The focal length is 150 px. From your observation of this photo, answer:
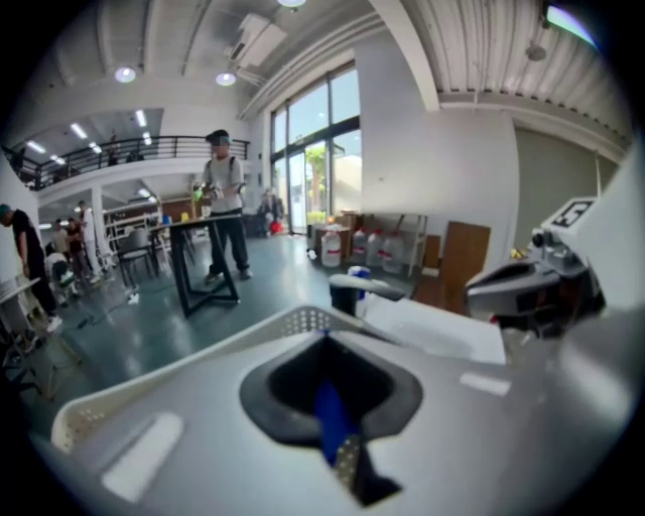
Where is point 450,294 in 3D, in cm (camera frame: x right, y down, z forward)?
(150.3, 41.3, 146.9)

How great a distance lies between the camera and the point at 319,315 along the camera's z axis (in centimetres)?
19.9

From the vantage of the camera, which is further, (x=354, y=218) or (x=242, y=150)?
(x=242, y=150)

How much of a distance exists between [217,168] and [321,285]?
1777mm

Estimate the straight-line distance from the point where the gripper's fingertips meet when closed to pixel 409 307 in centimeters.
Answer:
39.8

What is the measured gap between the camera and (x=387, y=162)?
6.781 ft

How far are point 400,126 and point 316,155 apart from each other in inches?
82.27

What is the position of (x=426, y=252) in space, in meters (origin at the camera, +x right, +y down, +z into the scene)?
(1.529, -0.111, 2.009)

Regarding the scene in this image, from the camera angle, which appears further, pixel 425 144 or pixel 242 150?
pixel 242 150

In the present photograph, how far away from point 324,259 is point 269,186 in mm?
3432

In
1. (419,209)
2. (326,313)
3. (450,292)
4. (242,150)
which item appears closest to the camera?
(326,313)

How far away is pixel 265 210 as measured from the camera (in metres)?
4.295

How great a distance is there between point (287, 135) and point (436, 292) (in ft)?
16.905

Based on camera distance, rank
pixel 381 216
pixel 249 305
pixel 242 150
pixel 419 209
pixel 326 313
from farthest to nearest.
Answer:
pixel 242 150 > pixel 381 216 > pixel 419 209 > pixel 249 305 > pixel 326 313

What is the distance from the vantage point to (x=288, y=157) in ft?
12.626

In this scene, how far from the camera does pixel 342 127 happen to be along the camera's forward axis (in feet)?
8.405

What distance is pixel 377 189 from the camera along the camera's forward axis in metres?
2.299

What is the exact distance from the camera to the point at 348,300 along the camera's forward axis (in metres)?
0.205

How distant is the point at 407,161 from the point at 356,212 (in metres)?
1.136

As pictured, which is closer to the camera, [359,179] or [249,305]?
[249,305]

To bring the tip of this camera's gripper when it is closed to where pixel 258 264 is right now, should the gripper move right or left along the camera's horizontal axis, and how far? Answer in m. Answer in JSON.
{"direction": "left", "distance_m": 0.991}

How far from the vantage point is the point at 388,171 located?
2.102 meters

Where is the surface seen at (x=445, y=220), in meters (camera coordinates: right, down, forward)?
(1.717, -0.560, 1.769)

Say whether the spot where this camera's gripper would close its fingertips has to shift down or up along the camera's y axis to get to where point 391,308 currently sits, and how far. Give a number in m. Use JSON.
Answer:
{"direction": "down", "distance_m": 0.090}

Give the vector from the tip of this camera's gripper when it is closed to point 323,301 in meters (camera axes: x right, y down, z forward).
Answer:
(-0.015, 0.317, 1.200)

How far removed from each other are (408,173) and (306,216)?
264.5 centimetres

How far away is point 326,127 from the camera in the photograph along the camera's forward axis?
2759 millimetres
